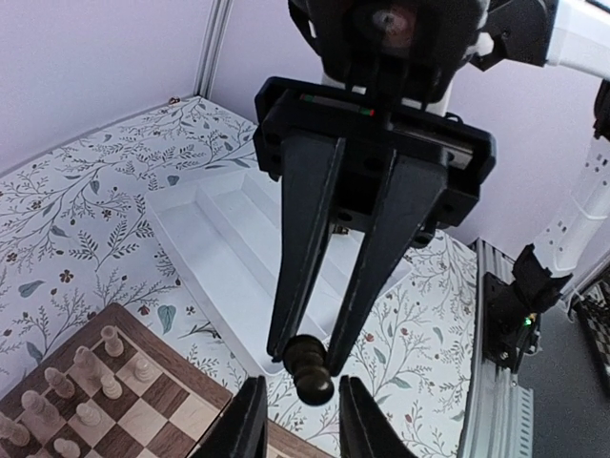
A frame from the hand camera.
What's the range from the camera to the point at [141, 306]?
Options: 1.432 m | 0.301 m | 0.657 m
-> 0.301 m
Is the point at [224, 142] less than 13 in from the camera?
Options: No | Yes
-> No
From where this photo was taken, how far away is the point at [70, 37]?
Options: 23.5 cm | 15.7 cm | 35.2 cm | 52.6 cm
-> 35.2 cm
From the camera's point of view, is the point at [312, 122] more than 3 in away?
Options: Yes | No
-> Yes
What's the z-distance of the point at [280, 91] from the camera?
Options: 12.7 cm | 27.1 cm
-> 12.7 cm
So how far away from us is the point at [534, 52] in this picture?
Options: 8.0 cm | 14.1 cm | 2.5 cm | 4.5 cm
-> 14.1 cm
